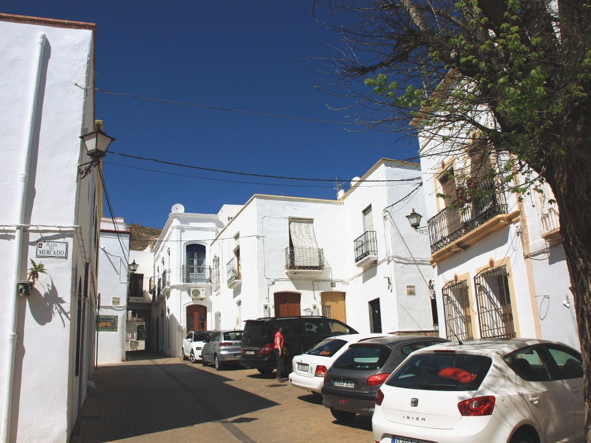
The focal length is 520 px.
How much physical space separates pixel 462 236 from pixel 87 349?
388 inches

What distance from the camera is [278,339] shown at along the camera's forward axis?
1452 centimetres

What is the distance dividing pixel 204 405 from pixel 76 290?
4182 mm

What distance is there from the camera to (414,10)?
22.2 ft

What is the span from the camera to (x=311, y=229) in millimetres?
23454

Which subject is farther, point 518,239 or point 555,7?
point 518,239

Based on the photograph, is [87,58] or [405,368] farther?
[87,58]

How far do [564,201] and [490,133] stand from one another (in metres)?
1.03

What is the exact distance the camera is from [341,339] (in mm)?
11274

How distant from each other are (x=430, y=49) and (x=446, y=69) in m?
0.33

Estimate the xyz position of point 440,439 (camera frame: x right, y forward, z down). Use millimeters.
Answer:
(1454, 5259, 2191)

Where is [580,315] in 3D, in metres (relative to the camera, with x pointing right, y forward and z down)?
(2.88, 5.27, 0.95)

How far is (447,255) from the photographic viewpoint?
43.8 ft

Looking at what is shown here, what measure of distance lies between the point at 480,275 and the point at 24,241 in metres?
9.18

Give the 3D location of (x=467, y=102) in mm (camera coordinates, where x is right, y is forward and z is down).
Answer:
(1845, 5614, -1281)

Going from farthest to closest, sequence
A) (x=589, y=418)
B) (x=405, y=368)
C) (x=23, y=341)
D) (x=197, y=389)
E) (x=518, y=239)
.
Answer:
(x=197, y=389)
(x=518, y=239)
(x=23, y=341)
(x=405, y=368)
(x=589, y=418)

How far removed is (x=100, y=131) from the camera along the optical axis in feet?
26.2

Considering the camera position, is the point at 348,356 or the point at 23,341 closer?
the point at 23,341

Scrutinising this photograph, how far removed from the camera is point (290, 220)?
23516 millimetres

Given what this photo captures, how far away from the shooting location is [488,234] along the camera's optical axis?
11.6 m

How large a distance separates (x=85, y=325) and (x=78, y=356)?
70.4 inches

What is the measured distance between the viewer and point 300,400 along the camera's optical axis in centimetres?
1124

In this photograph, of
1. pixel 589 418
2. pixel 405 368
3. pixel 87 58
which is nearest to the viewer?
pixel 589 418
